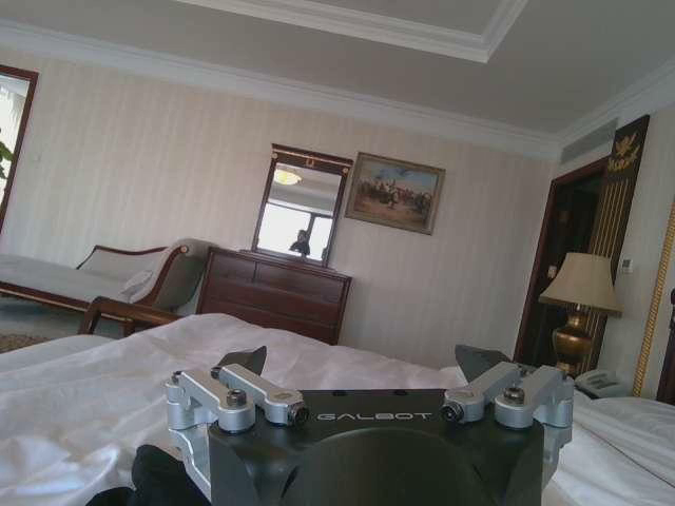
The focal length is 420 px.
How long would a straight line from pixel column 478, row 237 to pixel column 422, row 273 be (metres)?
about 0.57m
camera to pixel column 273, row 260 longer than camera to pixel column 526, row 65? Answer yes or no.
yes
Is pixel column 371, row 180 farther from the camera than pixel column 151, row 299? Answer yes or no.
yes
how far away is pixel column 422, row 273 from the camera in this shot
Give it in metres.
about 3.56m
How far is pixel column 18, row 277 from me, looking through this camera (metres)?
about 2.92m
